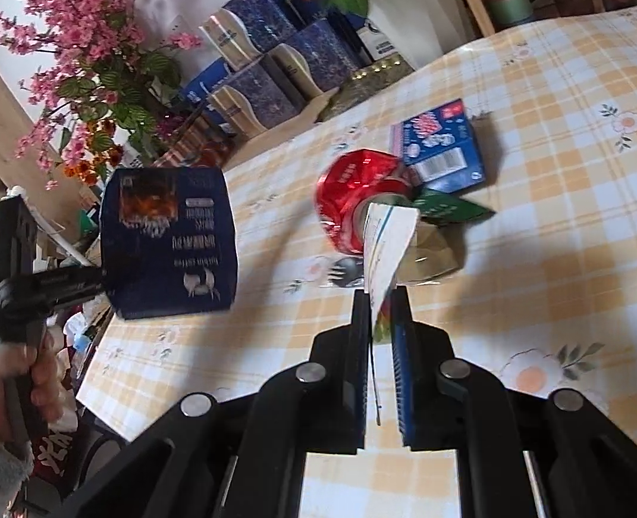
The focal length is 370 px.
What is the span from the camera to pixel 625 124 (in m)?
0.208

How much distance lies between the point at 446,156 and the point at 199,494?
0.953 ft

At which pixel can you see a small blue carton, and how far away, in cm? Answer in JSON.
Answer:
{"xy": [436, 150], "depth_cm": 28.6}

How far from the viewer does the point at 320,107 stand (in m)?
0.757

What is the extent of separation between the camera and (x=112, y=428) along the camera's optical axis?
16.30 inches

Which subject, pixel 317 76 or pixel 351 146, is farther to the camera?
pixel 317 76

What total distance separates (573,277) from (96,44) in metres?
1.145

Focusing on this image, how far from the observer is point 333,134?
1.759 feet

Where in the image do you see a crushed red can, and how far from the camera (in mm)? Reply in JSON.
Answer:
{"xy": [359, 192], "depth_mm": 293}

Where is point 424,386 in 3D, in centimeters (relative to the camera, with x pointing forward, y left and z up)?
(7.3, -2.2, -2.8)

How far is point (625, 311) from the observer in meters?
0.150

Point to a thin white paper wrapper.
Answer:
[389, 246]

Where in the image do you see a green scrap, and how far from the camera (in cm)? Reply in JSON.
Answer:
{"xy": [449, 207], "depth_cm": 25.2}

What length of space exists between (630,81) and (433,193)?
0.241m

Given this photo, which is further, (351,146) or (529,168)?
(351,146)

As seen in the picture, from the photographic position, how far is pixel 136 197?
0.319 meters

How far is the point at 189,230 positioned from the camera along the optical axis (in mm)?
341

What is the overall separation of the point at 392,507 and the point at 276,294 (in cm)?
23.6

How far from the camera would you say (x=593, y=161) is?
217 mm

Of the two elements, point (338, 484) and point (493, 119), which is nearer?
point (338, 484)

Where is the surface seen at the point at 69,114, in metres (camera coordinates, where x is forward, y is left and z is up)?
(0.942, 0.851, 0.430)
